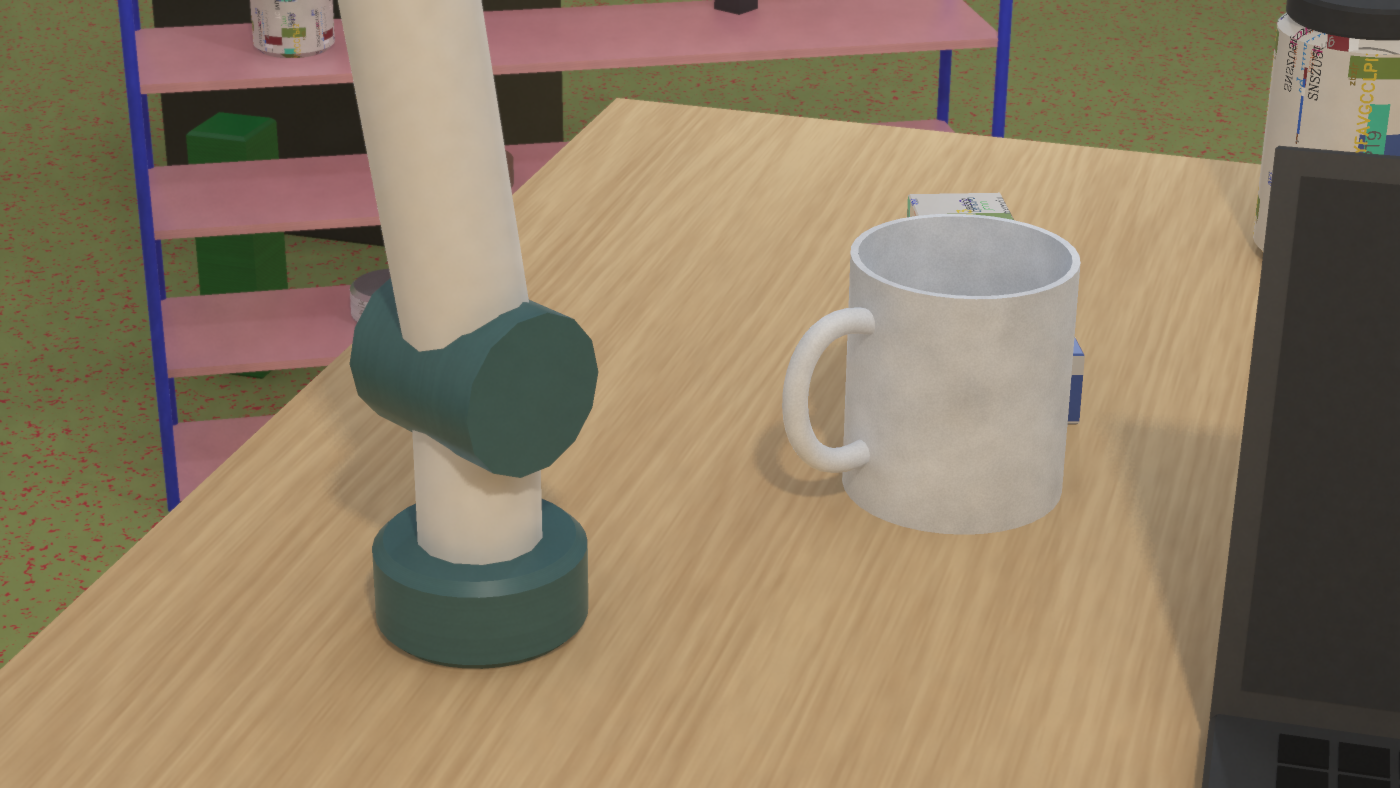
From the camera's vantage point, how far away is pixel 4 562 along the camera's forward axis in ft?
7.250

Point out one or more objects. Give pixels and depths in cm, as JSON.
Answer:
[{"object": "mug", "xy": [948, 373], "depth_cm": 90.3}]

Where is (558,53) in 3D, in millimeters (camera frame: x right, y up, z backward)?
(-131, 316, -2220)

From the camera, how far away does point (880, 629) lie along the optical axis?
0.866 m

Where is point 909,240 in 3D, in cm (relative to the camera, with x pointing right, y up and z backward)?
(8.5, 6.2, -96.6)

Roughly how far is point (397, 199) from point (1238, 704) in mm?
323

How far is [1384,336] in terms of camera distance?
768 mm

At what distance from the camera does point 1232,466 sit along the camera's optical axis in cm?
98.6

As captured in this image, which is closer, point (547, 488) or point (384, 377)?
point (384, 377)

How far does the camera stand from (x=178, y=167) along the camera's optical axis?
234.0 cm

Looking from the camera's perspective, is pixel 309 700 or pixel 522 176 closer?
pixel 309 700

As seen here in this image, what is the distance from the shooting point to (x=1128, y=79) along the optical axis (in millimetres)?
3559

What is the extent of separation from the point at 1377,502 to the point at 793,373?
0.754ft

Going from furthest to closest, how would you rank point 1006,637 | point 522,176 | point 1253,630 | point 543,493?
point 522,176 → point 543,493 → point 1006,637 → point 1253,630

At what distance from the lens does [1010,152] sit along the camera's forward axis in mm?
1336

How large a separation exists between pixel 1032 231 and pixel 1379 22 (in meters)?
0.263

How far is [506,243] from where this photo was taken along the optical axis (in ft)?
2.593

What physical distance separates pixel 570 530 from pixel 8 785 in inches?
8.32
